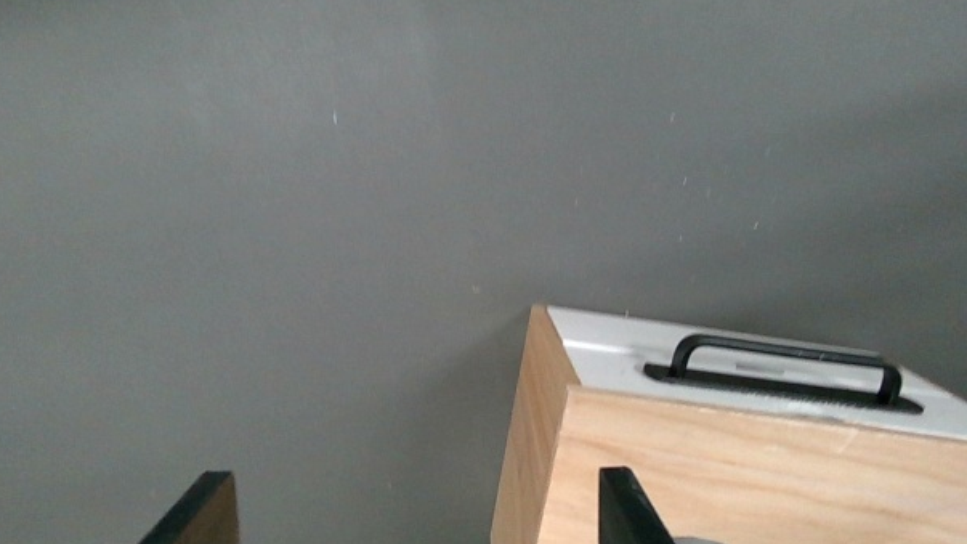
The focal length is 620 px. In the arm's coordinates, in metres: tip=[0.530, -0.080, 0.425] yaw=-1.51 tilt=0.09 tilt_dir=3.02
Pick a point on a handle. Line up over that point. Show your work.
Handle: at (890, 387)
Going straight down, the gripper lands at: (455, 259)
Offset right in the image ~ 0.321 m
Offset up in the image ~ -0.080 m
Image right, in the arm's axes = (cos(yaw), sin(yaw)) = (cos(-1.51), sin(-1.51)) = (0.061, -0.998)
Image up, in the arm's axes = (-sin(yaw), cos(yaw)) = (0.998, 0.061)
Move = offset right * image right + offset up * image up = 0.321 * (0.061, -0.998) + (-0.080) * (0.998, 0.061) = (-0.060, -0.325) m
New position = tip + move = (0.530, -0.080) + (-0.060, -0.325) = (0.470, -0.405) m
Length of the move = sqrt((-0.060)**2 + (-0.325)**2) = 0.330 m
Lined up already (within 0.02 m)? 0.330 >= 0.02, so no
